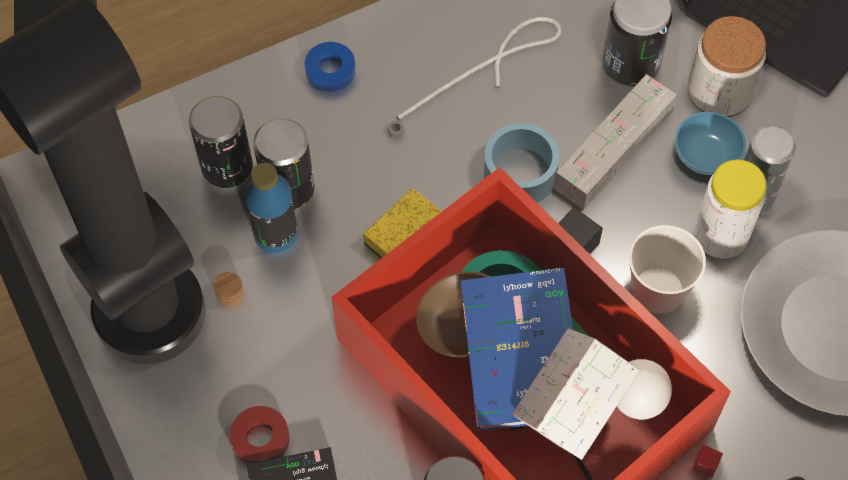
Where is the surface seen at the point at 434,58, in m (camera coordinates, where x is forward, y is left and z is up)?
(2.061, -0.014, 0.241)

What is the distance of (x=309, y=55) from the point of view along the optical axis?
2042 millimetres

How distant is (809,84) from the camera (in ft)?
6.65

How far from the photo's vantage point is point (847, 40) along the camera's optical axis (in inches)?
80.91

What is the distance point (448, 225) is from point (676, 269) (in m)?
0.29

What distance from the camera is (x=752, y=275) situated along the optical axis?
188.6 centimetres

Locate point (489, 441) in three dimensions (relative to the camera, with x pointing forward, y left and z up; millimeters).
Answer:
(1813, -77, -236)

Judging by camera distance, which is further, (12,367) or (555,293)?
(12,367)

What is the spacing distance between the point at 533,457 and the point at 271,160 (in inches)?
18.42

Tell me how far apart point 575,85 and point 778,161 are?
321mm

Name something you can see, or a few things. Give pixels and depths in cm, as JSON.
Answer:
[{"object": "book", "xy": [511, 337], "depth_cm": 176.0}, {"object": "ball", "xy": [646, 391], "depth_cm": 169.3}]

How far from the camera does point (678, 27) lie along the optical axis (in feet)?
6.83

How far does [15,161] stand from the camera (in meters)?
1.99

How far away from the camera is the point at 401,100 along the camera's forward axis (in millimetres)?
2031

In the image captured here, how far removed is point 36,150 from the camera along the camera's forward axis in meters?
1.40

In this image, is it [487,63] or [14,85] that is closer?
[14,85]

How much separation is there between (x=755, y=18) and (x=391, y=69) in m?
0.49

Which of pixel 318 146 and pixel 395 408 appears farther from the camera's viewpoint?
pixel 318 146
